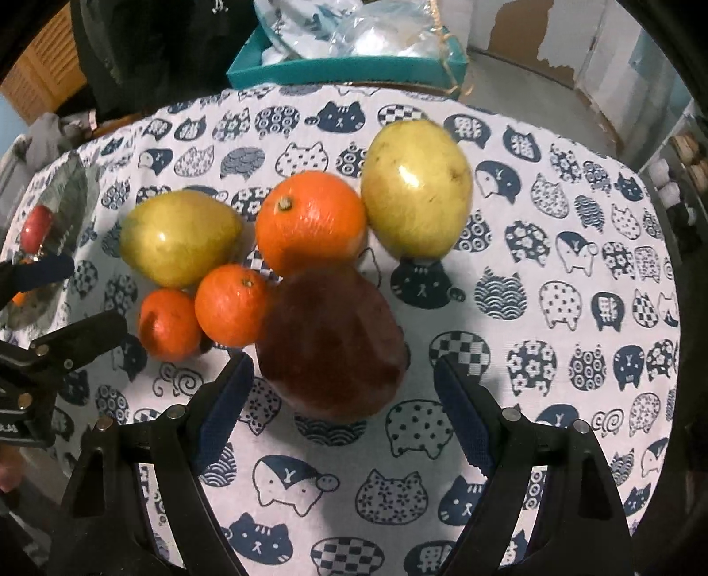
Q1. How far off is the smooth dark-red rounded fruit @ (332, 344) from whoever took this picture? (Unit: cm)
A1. ~9.1 cm

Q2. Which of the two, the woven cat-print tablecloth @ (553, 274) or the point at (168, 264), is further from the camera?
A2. the woven cat-print tablecloth @ (553, 274)

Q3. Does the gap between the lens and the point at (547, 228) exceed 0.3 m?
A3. no

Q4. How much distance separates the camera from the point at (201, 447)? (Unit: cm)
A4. ~6.2 cm

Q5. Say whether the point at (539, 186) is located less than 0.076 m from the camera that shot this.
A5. no

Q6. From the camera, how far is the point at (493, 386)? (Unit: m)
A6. ~0.139 m

